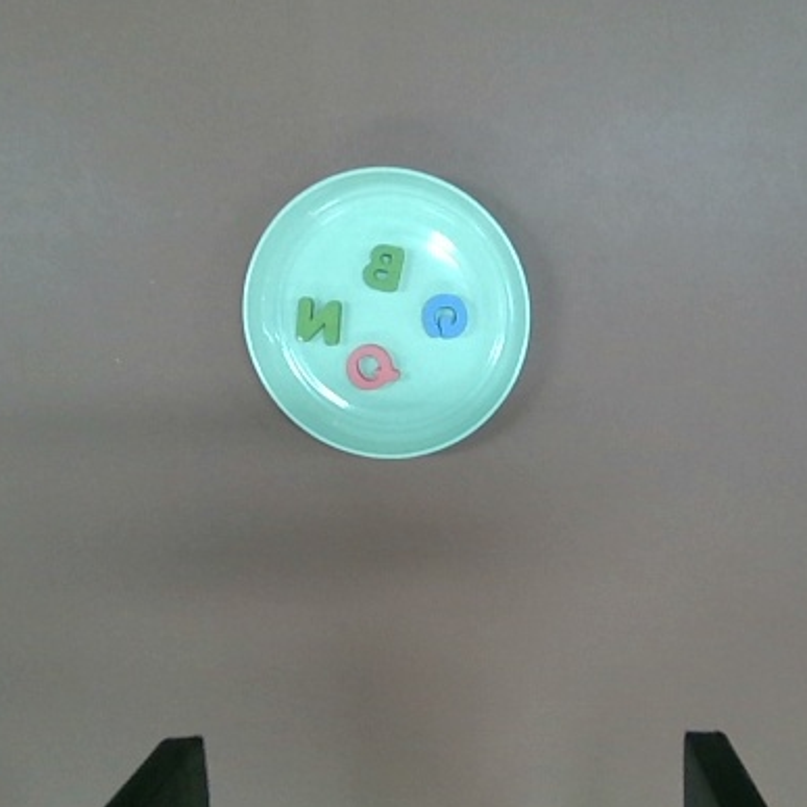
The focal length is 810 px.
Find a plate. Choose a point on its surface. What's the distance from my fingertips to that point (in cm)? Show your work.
Where the fingertips would meet: pixel (445, 747), depth ≈ 16.4 cm
Plate: pixel (384, 288), depth ≈ 57.0 cm
Ahead = object depth - fingertip depth = 57.0 - 16.4 = 40.6 cm
Right of the fingertips ≈ -7.0 cm
Down from the fingertips ≈ -17.6 cm
Total distance = √(ahead² + right² + down²) = √(40.6² + (-7.0)² + (-17.6)²) = 44.8 cm
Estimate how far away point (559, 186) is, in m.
0.557
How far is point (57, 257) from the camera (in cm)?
58.0
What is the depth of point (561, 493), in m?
0.605
